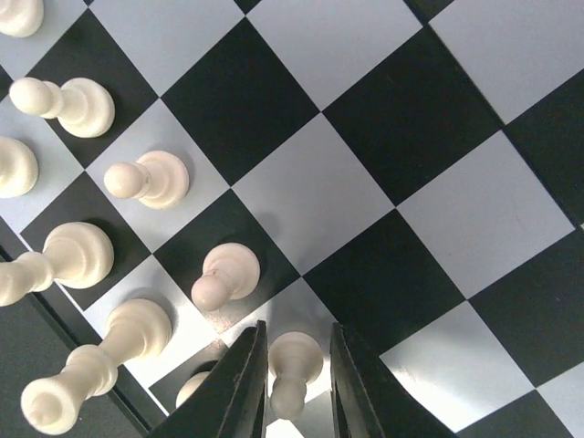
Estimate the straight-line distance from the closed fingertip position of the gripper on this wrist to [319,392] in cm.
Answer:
2.1

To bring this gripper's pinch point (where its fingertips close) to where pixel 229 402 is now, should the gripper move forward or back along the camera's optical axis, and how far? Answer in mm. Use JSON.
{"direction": "back", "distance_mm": 39}

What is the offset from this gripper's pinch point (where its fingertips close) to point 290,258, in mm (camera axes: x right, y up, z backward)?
(-2, 23, -4)

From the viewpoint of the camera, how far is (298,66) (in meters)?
0.091

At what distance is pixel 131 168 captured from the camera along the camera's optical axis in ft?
0.261

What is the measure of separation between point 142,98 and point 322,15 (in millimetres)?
53

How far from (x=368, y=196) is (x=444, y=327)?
4.1cm

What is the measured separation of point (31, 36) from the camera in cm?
10.0

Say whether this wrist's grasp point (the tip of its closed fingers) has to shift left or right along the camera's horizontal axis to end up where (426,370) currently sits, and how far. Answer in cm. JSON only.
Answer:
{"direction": "right", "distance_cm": 3.6}

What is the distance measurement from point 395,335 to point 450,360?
0.054ft

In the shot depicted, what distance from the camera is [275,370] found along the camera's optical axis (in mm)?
97

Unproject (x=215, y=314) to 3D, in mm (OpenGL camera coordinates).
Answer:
(-21, -28, -105)

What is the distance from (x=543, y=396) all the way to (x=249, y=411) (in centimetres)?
8.2

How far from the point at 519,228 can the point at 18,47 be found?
0.478ft

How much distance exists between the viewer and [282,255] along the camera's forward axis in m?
0.099

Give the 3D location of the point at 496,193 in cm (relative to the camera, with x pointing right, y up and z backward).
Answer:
(5.3, 0.7, -8.9)

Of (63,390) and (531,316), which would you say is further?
(531,316)

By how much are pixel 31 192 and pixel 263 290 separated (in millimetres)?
77

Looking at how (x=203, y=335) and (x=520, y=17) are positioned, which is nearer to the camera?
(x=520, y=17)

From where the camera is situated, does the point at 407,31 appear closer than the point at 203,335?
Yes

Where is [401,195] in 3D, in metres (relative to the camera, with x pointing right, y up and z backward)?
(0.030, 0.006, -0.093)

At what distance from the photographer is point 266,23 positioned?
0.091m

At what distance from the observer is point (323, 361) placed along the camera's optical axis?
10.2cm

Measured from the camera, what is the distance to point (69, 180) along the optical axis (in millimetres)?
105

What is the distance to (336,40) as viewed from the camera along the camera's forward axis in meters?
0.089
